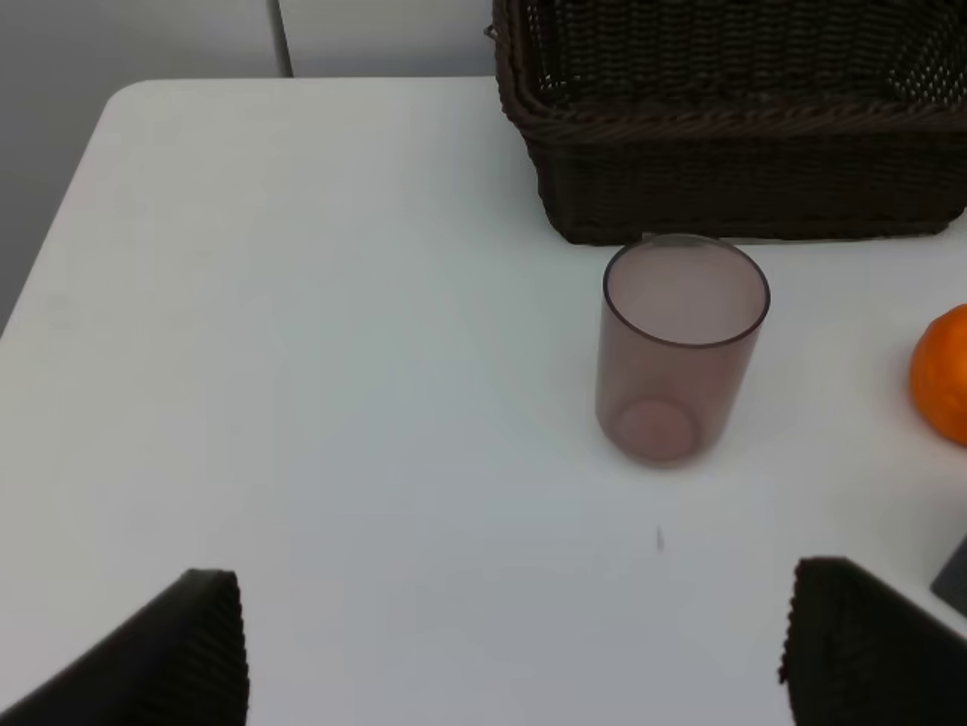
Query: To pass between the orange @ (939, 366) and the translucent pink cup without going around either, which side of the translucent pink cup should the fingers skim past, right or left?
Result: right
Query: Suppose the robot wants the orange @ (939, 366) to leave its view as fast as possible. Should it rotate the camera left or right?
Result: left
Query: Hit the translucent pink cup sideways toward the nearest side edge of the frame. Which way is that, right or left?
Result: right
